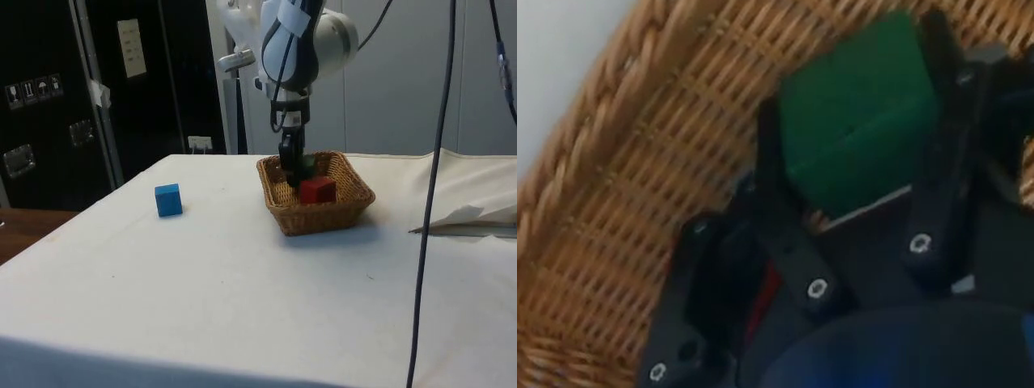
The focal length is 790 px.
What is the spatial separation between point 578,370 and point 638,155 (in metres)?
0.110

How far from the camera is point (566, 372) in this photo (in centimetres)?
34.4

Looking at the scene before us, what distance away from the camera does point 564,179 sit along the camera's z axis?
241 millimetres

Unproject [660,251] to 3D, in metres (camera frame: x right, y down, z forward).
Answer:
(-0.048, 0.024, 0.327)

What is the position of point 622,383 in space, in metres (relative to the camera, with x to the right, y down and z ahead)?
(-0.069, 0.086, 0.357)

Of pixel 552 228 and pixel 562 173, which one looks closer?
pixel 562 173

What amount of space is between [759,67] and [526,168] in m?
0.103

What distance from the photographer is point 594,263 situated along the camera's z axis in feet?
1.066

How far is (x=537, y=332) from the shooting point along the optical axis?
1.125 feet

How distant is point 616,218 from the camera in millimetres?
313

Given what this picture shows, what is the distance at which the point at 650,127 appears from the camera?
293 millimetres

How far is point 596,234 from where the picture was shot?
1.040 ft

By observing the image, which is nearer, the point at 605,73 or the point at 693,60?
the point at 605,73

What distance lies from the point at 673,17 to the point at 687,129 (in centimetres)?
8.5

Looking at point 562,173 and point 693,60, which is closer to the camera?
point 562,173

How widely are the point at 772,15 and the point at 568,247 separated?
0.411ft

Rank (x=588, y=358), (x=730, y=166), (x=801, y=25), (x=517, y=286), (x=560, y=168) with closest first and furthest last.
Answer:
(x=560, y=168) < (x=801, y=25) < (x=730, y=166) < (x=517, y=286) < (x=588, y=358)

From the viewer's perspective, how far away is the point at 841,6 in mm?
273

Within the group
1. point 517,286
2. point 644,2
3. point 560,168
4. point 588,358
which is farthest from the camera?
point 588,358

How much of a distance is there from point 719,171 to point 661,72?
0.059 meters

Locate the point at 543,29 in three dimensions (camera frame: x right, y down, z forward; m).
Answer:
(-0.082, -0.058, 0.280)

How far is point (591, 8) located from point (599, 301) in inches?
4.95

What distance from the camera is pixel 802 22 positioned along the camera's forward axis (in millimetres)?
277
